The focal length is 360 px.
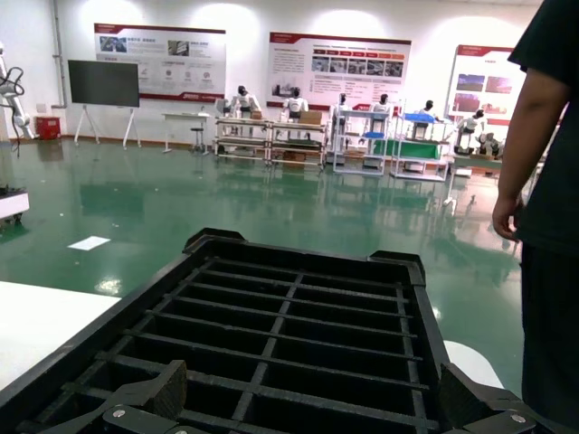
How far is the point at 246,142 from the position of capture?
604.6cm

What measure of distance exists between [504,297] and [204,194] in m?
3.112

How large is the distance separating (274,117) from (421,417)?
6395 mm

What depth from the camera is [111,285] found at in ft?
6.863

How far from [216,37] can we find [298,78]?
1564 mm

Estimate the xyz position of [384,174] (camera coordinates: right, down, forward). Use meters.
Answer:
(1.560, -0.741, 5.919)

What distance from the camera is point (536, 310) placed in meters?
0.781

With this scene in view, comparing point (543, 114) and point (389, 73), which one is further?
point (389, 73)

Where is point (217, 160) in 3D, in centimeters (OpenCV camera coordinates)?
(-125.5, -100.2, 603.8)

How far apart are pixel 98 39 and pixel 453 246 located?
654.1 cm

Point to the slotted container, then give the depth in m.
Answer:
[289, 335], 0.400 m

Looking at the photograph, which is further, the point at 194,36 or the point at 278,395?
the point at 194,36

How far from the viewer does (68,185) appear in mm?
4065

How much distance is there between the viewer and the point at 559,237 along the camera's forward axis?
0.704 meters

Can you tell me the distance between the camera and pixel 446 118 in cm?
593.8

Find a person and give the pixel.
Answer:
[542, 180]

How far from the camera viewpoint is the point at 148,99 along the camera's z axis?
6.311 m

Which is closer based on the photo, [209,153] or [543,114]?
[543,114]

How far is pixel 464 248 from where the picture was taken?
311.0cm
